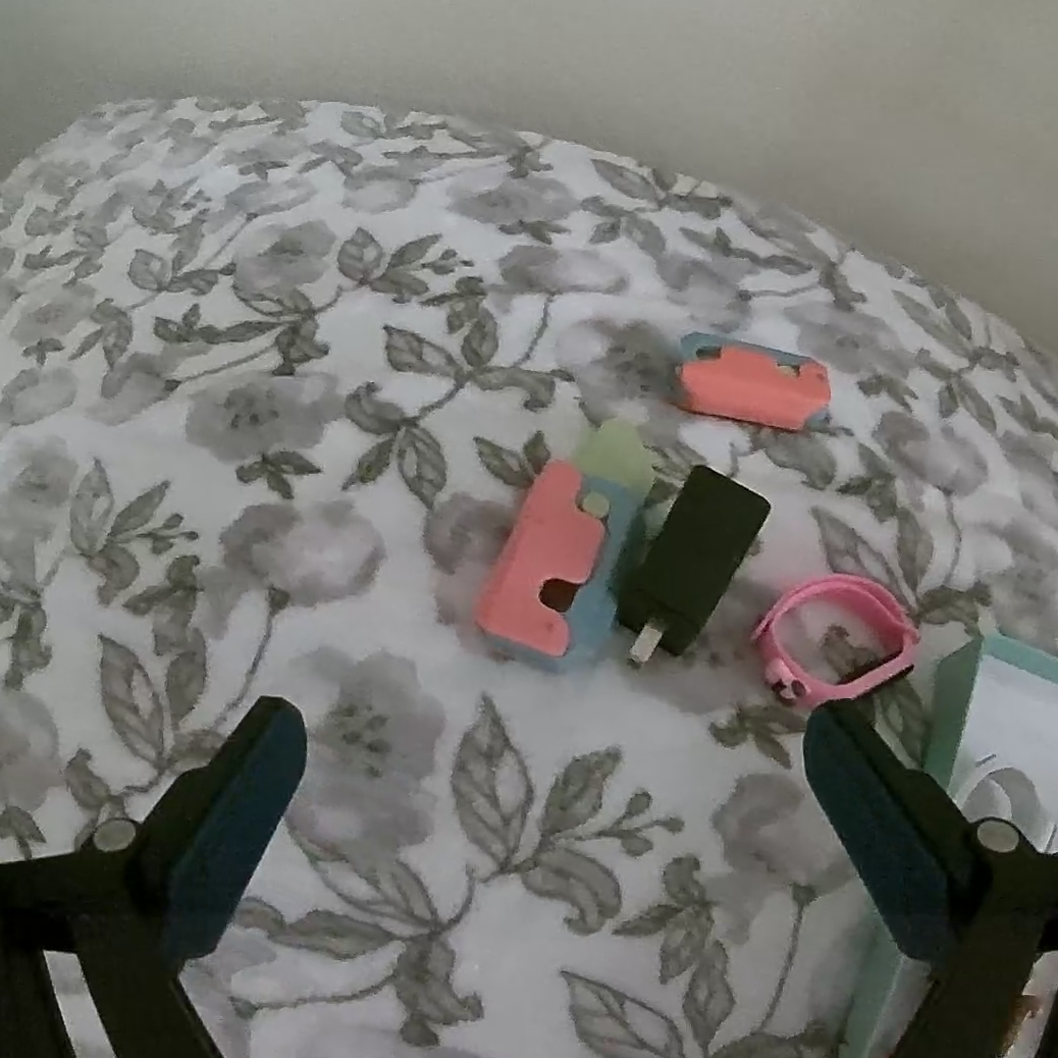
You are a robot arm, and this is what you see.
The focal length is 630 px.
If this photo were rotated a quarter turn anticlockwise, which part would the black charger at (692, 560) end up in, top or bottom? Top
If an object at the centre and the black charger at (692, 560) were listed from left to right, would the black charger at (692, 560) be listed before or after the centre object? After
